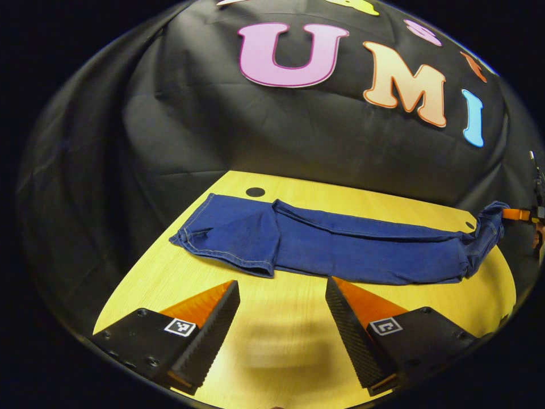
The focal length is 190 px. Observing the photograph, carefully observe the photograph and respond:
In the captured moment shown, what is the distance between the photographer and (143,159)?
53.9 centimetres

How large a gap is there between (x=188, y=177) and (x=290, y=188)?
0.360 m

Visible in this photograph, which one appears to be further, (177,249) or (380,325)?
(177,249)

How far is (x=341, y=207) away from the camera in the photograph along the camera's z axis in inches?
18.42

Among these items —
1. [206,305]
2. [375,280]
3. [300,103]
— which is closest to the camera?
[206,305]

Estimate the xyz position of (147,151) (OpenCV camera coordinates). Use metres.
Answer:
(-0.466, -0.222, 0.531)

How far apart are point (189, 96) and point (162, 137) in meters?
0.185

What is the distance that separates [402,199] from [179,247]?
691 mm

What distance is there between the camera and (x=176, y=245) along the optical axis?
310mm

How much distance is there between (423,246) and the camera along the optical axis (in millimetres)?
317

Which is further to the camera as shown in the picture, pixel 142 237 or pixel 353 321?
pixel 142 237

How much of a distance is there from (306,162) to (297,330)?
0.501 metres

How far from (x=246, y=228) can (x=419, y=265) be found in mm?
378

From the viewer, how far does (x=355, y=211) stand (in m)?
0.454

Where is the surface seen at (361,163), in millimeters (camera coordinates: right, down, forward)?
(278, -149, 507)

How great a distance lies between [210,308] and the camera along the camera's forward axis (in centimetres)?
9.5

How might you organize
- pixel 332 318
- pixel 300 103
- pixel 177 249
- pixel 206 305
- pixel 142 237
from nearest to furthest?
pixel 206 305, pixel 332 318, pixel 177 249, pixel 300 103, pixel 142 237

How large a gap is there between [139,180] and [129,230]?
8.91 inches

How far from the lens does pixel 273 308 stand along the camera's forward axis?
8.67 inches

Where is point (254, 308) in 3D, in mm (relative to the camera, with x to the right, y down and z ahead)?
(-28, 167, 218)

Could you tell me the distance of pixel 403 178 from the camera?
19.64 inches

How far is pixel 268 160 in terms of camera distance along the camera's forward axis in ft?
1.845

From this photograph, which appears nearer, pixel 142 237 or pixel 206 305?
pixel 206 305
